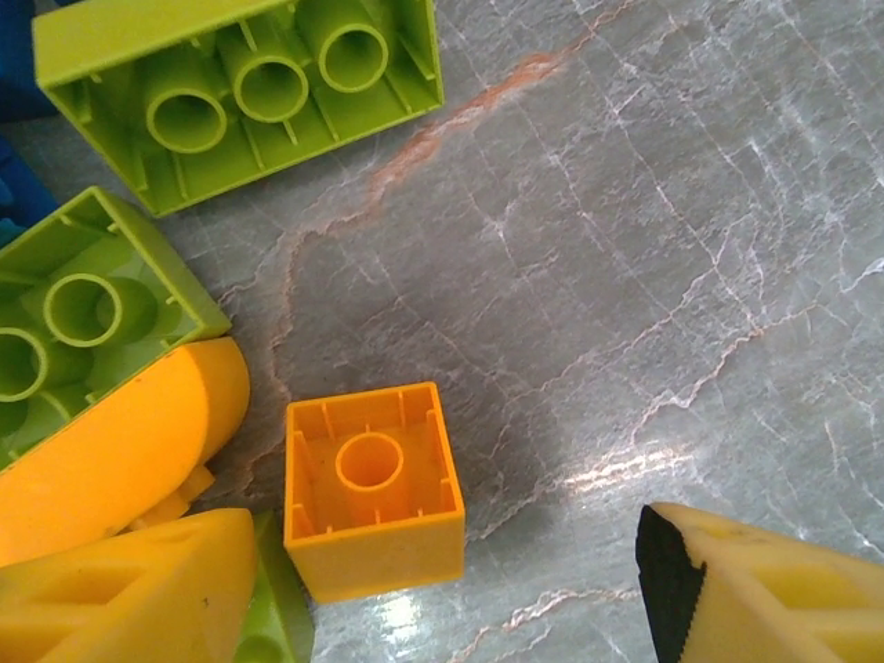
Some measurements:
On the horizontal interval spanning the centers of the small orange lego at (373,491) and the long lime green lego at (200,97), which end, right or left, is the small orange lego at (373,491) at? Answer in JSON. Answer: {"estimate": "right"}
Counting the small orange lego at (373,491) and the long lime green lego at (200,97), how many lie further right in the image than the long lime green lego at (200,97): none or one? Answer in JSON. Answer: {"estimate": "one"}
